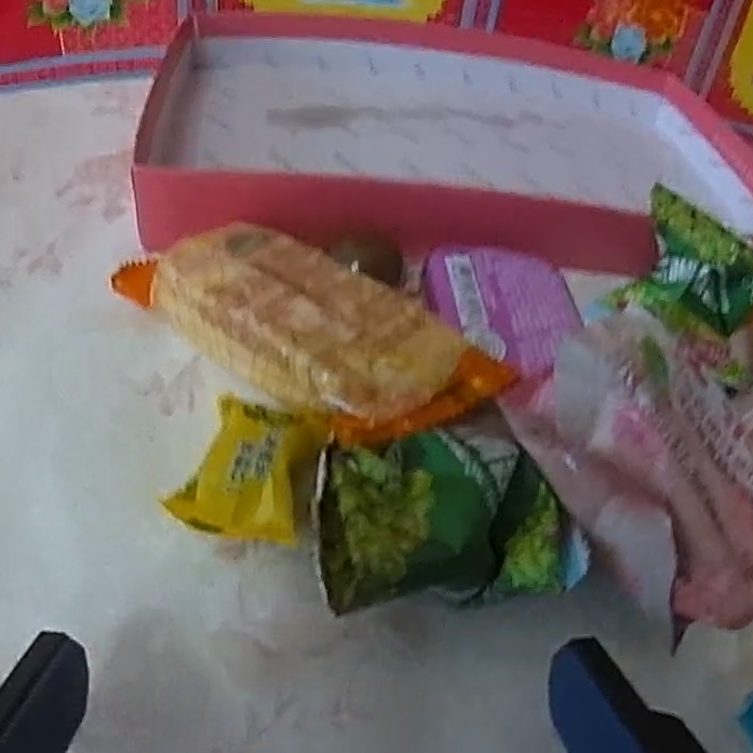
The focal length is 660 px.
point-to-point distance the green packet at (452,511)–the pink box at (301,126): 8.4 inches
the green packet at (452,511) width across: 1.4 inches
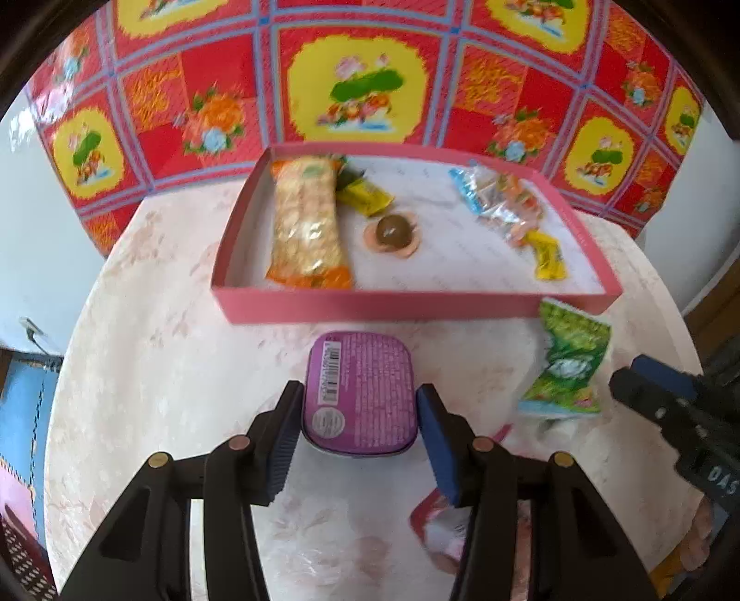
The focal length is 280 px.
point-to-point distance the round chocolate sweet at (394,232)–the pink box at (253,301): 3.9 inches
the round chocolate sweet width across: 1.0 inches
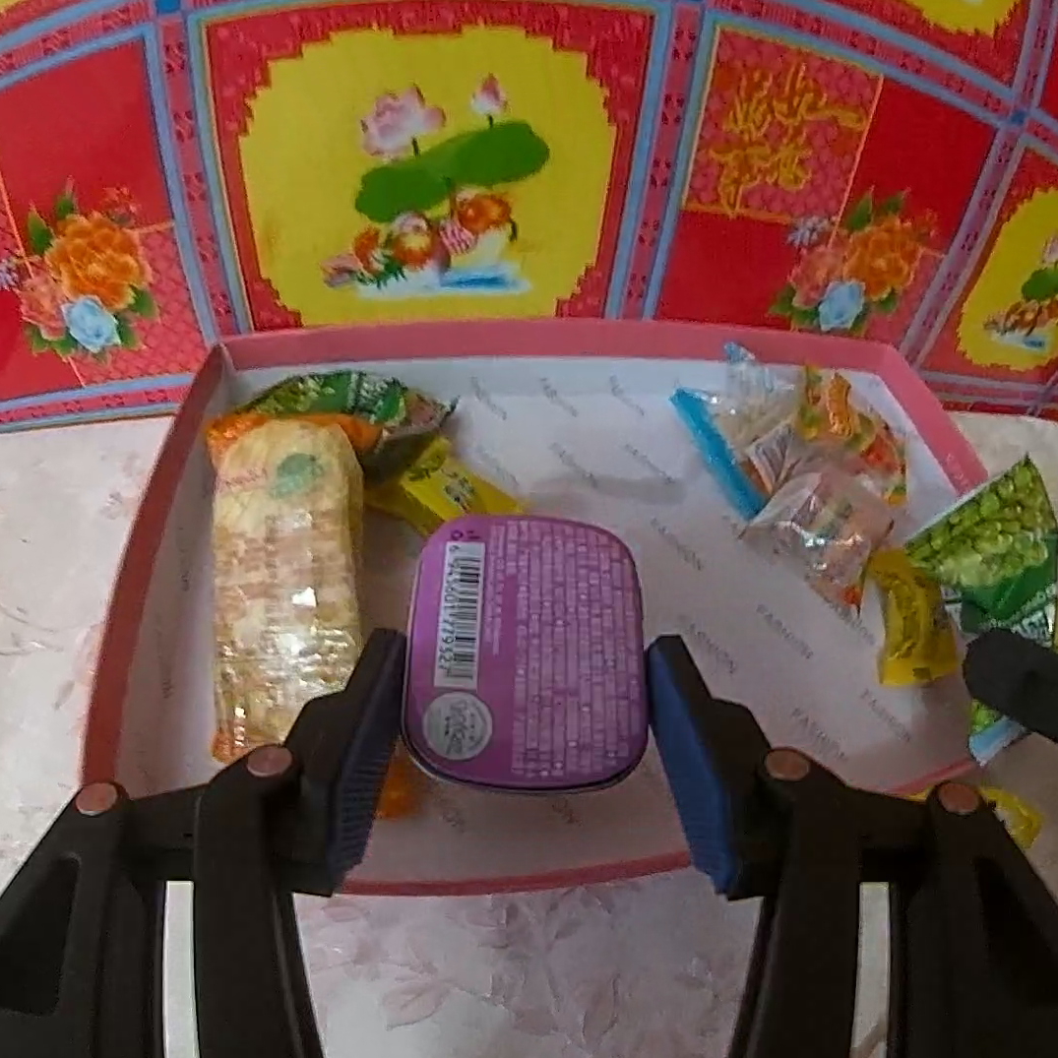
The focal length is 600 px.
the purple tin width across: 1.8 inches
